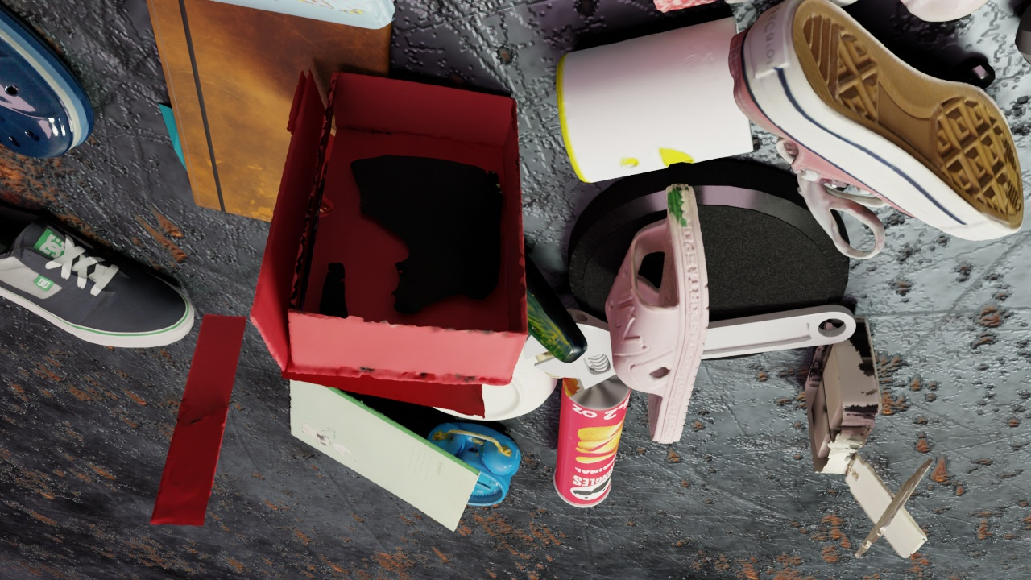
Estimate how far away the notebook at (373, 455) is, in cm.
89.5
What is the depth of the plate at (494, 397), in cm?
78.4
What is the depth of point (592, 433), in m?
0.771
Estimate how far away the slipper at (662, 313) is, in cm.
55.5
